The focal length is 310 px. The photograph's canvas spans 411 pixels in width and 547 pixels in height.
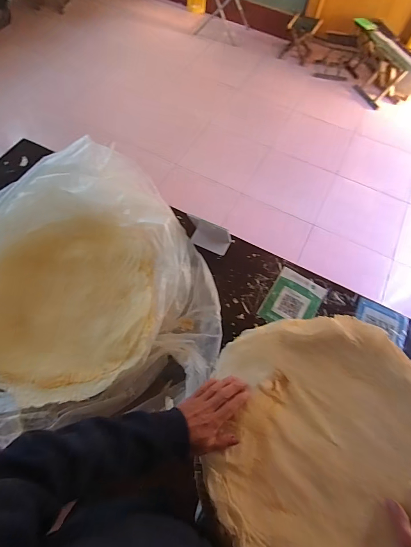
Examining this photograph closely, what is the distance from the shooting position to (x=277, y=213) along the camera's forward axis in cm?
194.9

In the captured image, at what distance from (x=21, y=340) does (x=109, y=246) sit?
307mm

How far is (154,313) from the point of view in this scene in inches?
28.41

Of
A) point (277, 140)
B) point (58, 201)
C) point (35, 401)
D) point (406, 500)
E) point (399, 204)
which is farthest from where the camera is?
point (277, 140)

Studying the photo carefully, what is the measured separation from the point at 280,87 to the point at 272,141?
592 millimetres

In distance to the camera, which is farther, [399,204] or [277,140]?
[277,140]

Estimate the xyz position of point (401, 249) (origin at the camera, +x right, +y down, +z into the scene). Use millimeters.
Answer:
(1382, -176, 2195)

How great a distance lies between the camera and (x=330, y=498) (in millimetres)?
512

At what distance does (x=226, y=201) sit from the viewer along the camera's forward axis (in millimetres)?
1924

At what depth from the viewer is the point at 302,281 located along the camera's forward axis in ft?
2.890

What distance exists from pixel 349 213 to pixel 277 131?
2.744 feet

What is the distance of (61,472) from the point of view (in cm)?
36.1

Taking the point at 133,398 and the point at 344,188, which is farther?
the point at 344,188

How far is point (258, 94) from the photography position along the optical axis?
2443 millimetres

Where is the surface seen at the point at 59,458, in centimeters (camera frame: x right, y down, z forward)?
(-17.3, 22.0, 36.6)

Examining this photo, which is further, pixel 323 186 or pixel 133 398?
pixel 323 186

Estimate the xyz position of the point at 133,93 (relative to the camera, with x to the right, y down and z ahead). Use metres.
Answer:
(-0.516, -1.301, 2.178)

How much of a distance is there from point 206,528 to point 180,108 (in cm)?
235.8

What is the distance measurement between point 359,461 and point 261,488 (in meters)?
0.182

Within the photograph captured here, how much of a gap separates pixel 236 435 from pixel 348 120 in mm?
2632

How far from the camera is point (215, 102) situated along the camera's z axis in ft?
7.826

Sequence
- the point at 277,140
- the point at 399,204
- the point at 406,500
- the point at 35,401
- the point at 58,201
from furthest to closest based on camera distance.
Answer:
the point at 277,140 → the point at 399,204 → the point at 58,201 → the point at 35,401 → the point at 406,500

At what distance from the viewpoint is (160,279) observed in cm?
74.2
